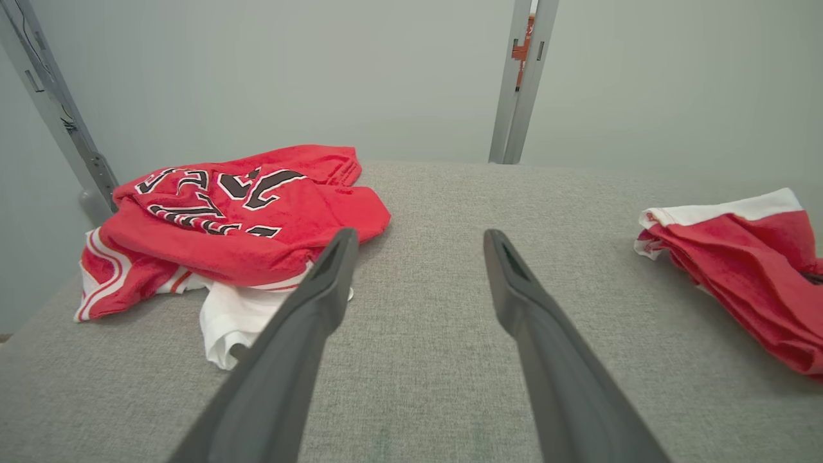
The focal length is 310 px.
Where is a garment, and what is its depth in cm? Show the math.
Location: (224, 226)
Edges: (81, 266), (388, 213)
Apparent span = √((388 - 81)² + (266 - 213)²) = 312 px
True span ≈ 24.4 cm
Distance from the camera = focal length × true span / apparent span = 310 × 24.4 / 312 = 24.2 cm
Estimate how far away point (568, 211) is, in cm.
31.9
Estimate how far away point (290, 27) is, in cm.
59.4
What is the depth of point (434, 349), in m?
0.193
